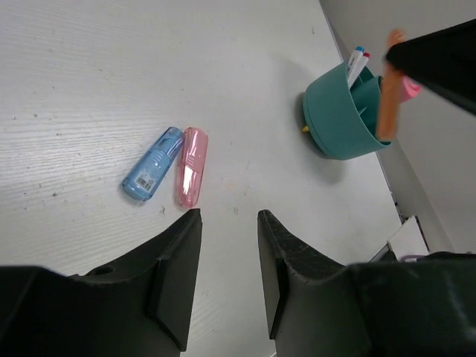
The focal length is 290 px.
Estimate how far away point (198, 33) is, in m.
0.37
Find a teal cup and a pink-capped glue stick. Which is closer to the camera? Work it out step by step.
Teal cup: pixel (339, 132), depth ~ 43.0 cm
Pink-capped glue stick: pixel (195, 143), depth ~ 30.1 cm
Compare the depths: 30.1 < 43.0
Closer to the camera: pink-capped glue stick
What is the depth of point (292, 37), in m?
0.54
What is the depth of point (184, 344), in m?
0.11
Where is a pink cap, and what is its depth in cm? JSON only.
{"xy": [410, 89], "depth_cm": 40.6}
